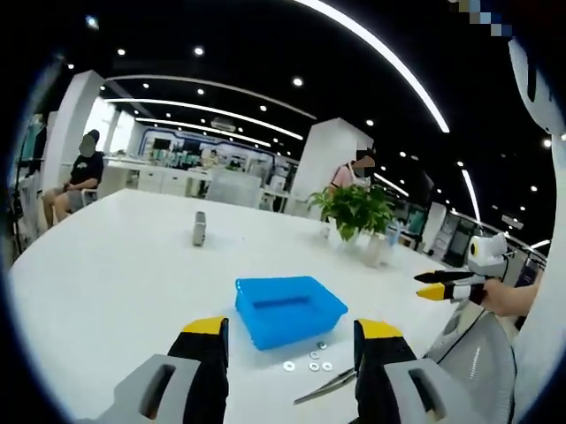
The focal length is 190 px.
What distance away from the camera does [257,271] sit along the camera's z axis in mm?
445

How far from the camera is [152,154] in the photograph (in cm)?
385.9

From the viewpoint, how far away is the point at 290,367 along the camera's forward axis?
203 mm

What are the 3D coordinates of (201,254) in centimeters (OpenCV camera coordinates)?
(-23.2, 6.5, 42.9)

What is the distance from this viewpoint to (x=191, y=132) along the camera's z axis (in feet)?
14.27

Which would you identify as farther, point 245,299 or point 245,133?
point 245,133

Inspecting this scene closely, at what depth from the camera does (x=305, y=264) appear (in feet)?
1.88

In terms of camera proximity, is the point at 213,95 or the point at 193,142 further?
the point at 193,142

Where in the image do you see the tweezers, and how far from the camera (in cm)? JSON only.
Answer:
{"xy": [329, 385], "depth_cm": 18.2}

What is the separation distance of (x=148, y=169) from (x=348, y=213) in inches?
102.20

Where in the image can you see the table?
(116, 266)

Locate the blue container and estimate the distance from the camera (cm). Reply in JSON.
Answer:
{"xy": [287, 305], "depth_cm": 34.2}

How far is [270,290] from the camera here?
1.076 ft

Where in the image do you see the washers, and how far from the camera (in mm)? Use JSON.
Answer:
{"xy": [313, 355], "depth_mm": 235}

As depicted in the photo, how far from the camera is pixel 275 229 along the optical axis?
85.9cm

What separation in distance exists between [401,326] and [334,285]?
0.22 m

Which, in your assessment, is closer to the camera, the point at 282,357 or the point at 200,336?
the point at 200,336

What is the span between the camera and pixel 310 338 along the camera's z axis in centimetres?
27.1

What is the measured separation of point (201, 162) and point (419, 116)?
17.229 ft

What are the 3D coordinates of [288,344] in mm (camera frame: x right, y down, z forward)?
(-7, 177, 246)

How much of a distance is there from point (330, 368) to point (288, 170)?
5.33m
